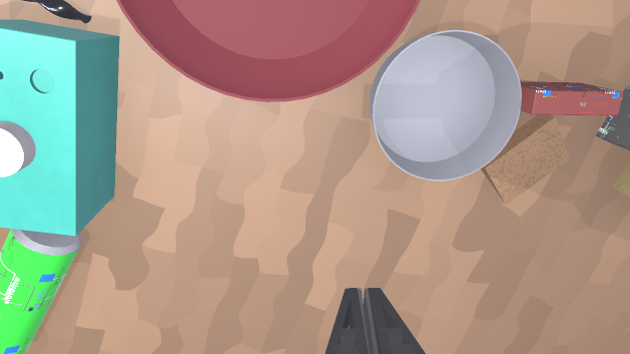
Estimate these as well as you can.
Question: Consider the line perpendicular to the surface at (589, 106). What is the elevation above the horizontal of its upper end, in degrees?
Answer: approx. 90 deg

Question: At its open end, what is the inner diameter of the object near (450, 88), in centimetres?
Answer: approx. 12 centimetres

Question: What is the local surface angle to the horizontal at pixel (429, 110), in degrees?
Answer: approx. 0 deg

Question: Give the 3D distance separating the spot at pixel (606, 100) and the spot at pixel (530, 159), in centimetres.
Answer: approx. 8 centimetres

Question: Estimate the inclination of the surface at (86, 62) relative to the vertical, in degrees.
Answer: approx. 0 deg

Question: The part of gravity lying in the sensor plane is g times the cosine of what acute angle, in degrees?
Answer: approx. 70 deg

